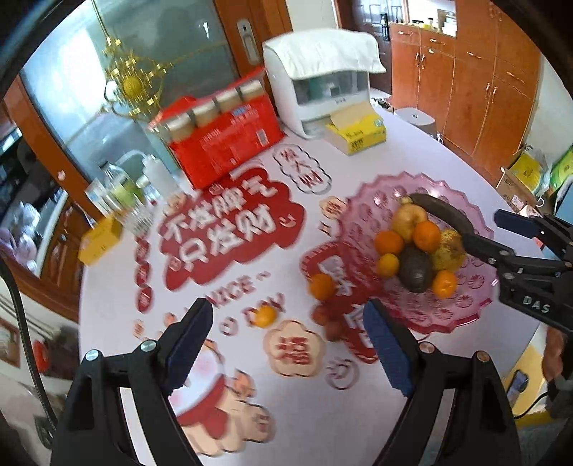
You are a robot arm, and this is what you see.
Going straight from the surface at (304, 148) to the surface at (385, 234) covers 34 cm.
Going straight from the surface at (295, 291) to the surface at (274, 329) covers 7 cm.
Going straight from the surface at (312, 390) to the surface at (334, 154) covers 49 cm.
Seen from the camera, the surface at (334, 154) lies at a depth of 50 cm.
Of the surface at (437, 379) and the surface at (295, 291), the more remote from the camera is the surface at (295, 291).
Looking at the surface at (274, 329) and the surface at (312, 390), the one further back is the surface at (274, 329).
